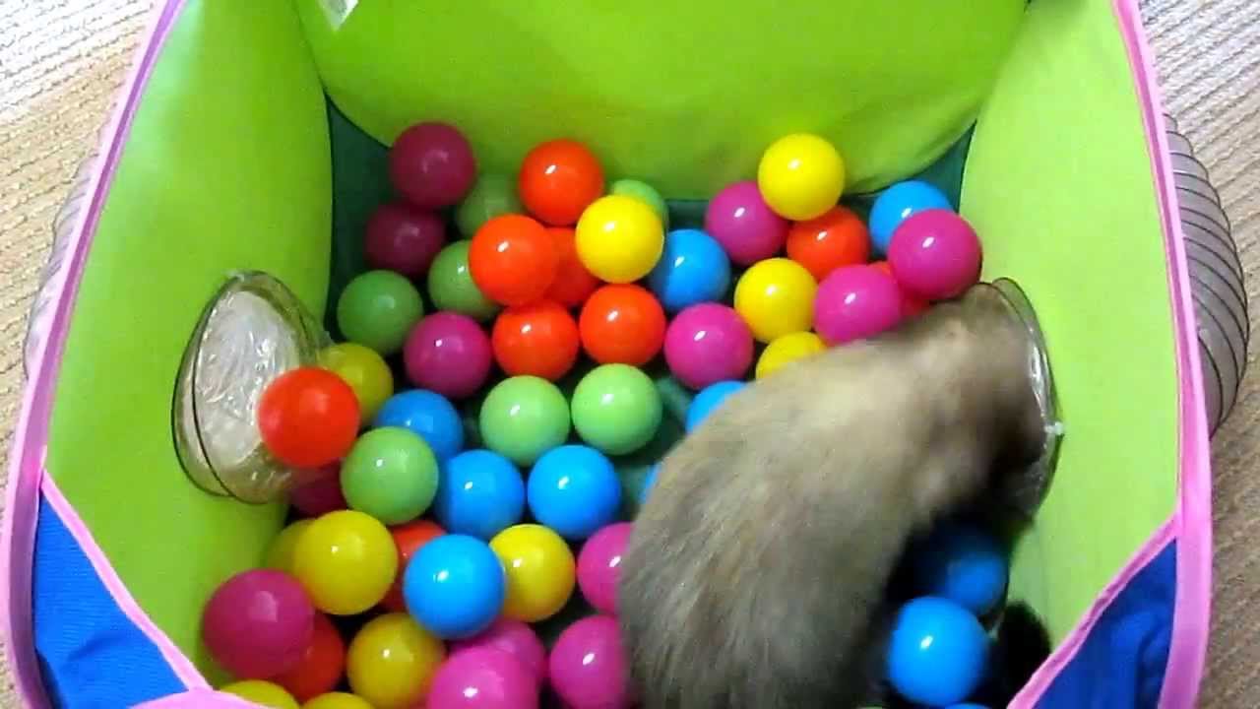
Operator: What distance is the green plastic ball @ (390, 475) from the camera at? No need to be exact. Write numbers in words.
Robot: one hundred thirty-three centimetres
Operator: How far apart are the magenta plastic ball @ (259, 623) and the ferret @ (823, 507) in real space, point to point? No need to be exact. Write numbers in words.
Robot: thirty-three centimetres
Operator: What distance is there between the orange plastic ball @ (307, 418) and the green plastic ball @ (390, 475)? No need to be exact. Write numbers in words.
Robot: seven centimetres
Operator: Estimate how far the yellow plastic ball @ (346, 561) lies from the point at (563, 439) in the physical scene. No need to be exact. Write numbers in words.
Robot: nineteen centimetres
